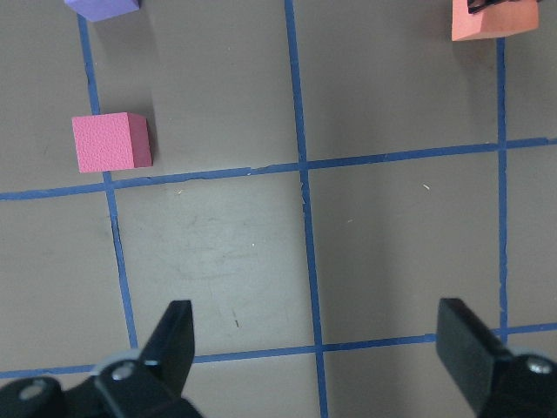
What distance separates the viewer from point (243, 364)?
1.758 feet

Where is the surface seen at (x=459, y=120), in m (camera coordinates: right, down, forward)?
(0.206, -0.103, 0.483)

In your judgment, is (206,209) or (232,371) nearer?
(206,209)

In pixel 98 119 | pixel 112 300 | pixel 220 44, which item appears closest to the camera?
pixel 98 119

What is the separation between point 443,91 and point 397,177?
0.368 ft

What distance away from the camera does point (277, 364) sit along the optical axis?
53.5cm

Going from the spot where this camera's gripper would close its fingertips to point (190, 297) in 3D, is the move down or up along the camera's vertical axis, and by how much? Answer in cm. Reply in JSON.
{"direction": "down", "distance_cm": 7.7}

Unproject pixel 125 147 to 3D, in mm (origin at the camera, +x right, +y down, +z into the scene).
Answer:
(-170, -64, 433)

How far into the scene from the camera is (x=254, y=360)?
0.54 meters

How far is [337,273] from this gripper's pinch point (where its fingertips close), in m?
0.36

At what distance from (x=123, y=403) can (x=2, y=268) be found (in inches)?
21.46

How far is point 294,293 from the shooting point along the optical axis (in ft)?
1.71

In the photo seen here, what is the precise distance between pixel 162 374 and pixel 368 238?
0.42 m

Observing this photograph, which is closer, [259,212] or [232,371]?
[259,212]

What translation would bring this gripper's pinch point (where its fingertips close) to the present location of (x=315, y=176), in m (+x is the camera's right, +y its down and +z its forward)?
(0.025, -0.077, 0.337)

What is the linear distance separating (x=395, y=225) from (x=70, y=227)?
1.333 feet

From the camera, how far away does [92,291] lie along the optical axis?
1.715 feet

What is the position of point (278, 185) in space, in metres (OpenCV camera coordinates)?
(-0.009, -0.028, 0.499)

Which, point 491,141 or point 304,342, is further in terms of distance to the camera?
point 304,342

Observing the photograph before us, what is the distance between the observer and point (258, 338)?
530 mm

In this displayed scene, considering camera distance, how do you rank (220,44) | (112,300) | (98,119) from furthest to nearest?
(112,300)
(220,44)
(98,119)

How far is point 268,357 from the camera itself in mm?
534

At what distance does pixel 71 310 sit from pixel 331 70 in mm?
445

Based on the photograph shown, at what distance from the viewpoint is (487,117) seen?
48.3 centimetres

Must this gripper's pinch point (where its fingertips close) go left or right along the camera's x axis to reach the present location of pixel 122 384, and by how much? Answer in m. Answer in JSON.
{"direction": "left", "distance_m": 0.049}

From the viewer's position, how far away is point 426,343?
1.734ft

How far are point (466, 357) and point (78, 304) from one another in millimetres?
524
